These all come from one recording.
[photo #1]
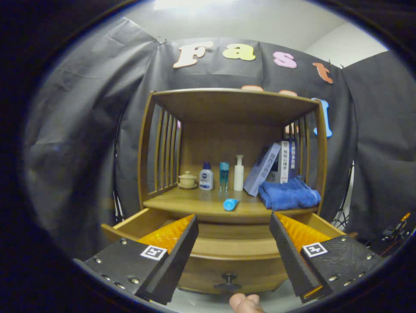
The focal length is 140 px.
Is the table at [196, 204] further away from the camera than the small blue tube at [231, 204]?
Yes.

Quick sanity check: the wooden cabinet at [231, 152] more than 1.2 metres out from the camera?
No.

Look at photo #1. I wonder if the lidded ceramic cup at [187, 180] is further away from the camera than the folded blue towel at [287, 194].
Yes.

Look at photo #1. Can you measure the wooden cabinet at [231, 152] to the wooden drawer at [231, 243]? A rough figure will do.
0.49 metres.

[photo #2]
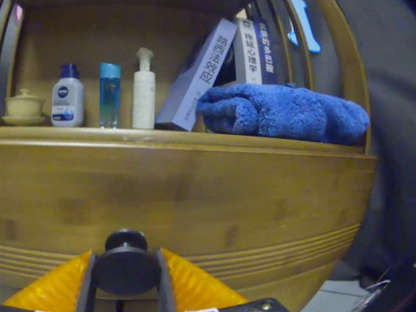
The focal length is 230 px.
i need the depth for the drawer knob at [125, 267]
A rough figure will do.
0.11 metres.

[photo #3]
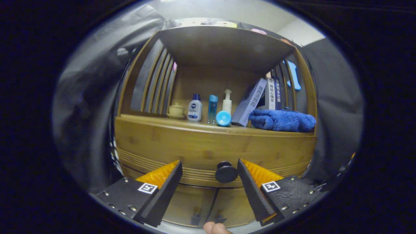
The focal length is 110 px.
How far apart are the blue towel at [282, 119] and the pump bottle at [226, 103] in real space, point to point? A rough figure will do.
0.32 metres.

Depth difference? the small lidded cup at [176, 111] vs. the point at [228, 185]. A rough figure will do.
0.28 metres.

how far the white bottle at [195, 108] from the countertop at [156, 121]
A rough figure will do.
0.28 metres.

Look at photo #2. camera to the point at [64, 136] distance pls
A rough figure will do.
0.13 metres.

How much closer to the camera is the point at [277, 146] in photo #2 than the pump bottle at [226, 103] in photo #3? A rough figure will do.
0.31 metres.

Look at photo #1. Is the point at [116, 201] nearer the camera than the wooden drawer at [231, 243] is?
No.

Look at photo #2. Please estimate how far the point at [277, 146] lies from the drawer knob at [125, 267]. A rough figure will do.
0.15 metres.

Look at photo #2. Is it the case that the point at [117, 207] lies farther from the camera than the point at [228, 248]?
No.

